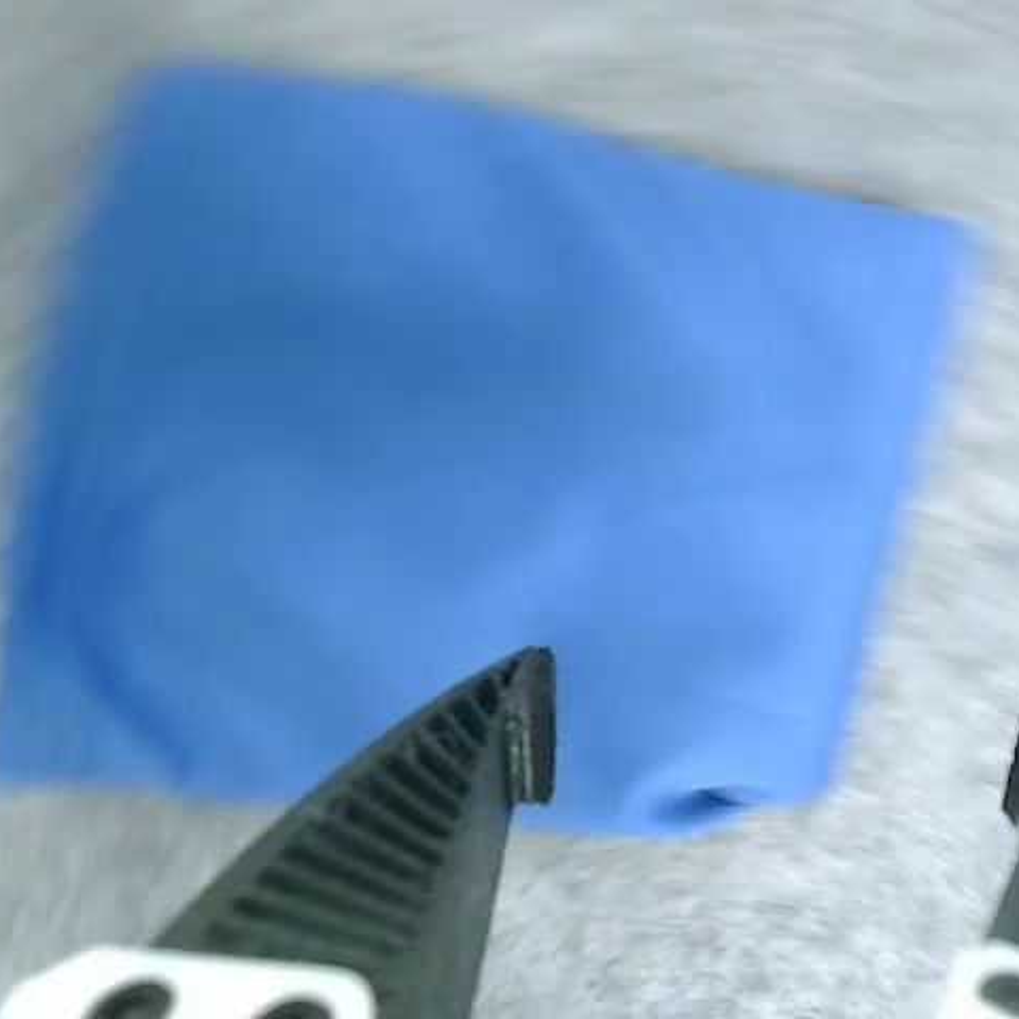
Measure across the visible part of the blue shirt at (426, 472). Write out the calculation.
True span ≈ 20.1 cm
Endpoints: (31, 407), (888, 550)
Span in pixels = √((888 - 31)² + (550 - 407)²) = 869 px
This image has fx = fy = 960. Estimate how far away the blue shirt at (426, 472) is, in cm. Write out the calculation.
Distance from the camera = focal length · true span / span in pixels = 960 · 20.1 / 869 = 22.2 cm
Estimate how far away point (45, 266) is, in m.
0.223
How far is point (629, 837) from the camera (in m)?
0.230
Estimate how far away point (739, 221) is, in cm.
21.3
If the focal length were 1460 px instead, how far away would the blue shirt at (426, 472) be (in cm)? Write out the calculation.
Distance from the camera = focal length · true span / span in pixels = 1460 · 20.1 / 869 = 33.8 cm
